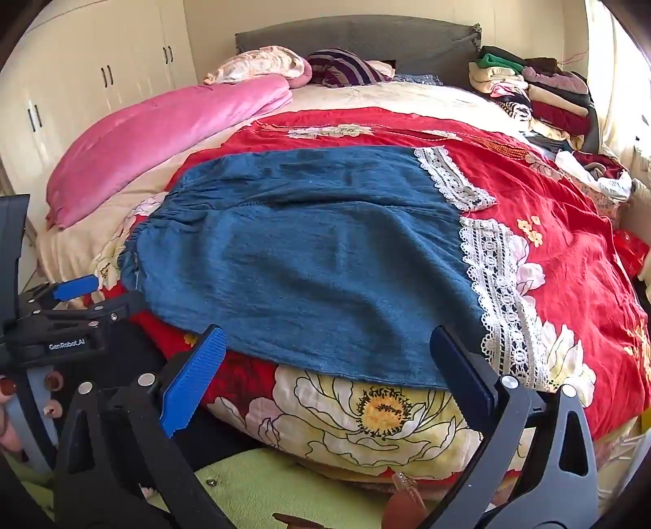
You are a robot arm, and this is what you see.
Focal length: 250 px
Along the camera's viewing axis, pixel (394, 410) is 0.159 m out.
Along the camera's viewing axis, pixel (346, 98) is 0.944 m out.
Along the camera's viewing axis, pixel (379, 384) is 0.172 m out.
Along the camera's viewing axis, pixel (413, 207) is 0.289 m out.
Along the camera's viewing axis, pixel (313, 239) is 0.263 m out.
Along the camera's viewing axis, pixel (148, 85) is 1.596 m out.
